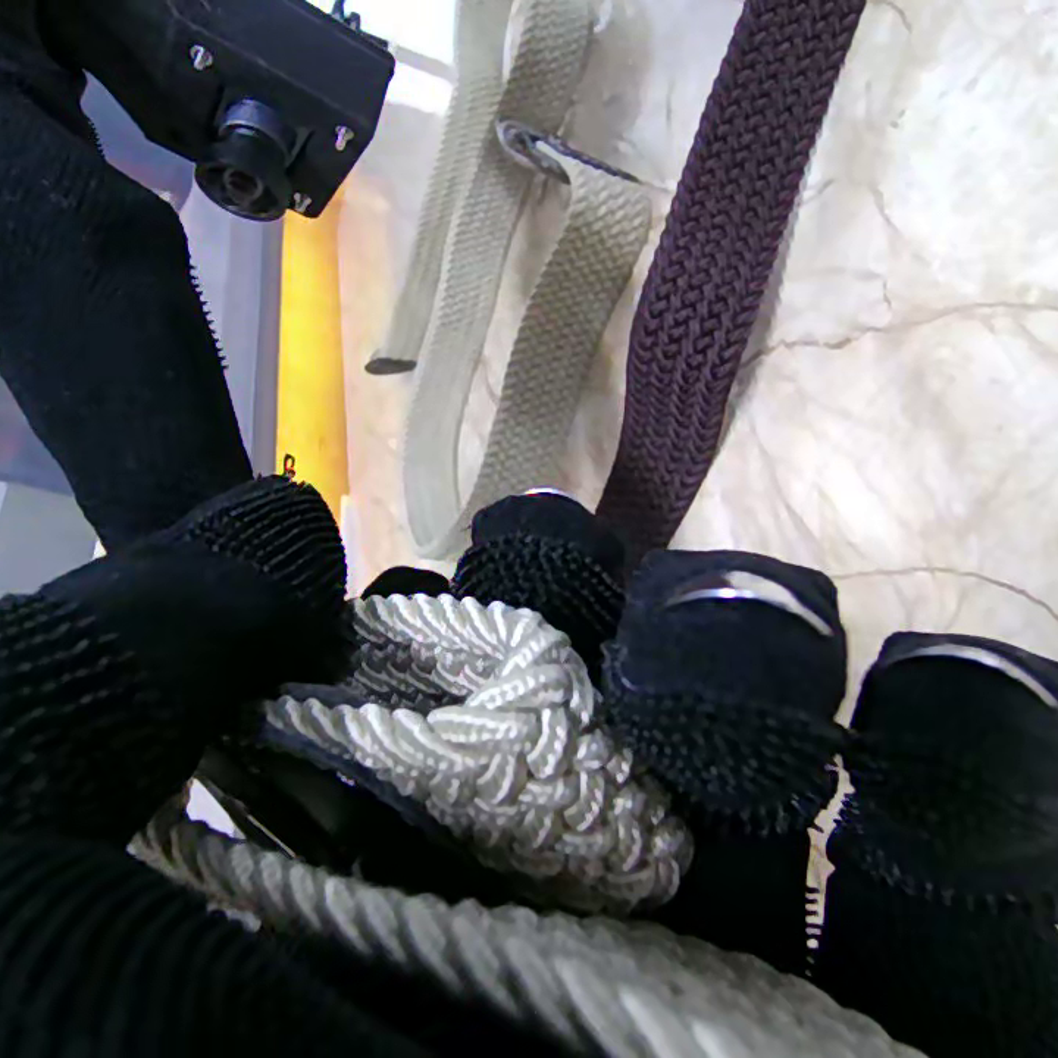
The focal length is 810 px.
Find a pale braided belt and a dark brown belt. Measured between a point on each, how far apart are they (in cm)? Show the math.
Pale braided belt: at (475, 729), depth ≈ 7.7 cm
Dark brown belt: at (736, 193), depth ≈ 21.3 cm
Difference across the image ≈ 13.1 cm
Depth difference = 21.3 − 7.7 = 13.6 cm
Straight-line distance = √(difference across the image² + depth difference²) = √(13.1² + 13.6²) = 18.9 cm
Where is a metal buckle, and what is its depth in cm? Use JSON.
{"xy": [520, 141], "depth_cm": 31.1}
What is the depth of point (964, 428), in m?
0.17
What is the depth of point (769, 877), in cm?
8.6
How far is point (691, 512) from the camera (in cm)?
24.7
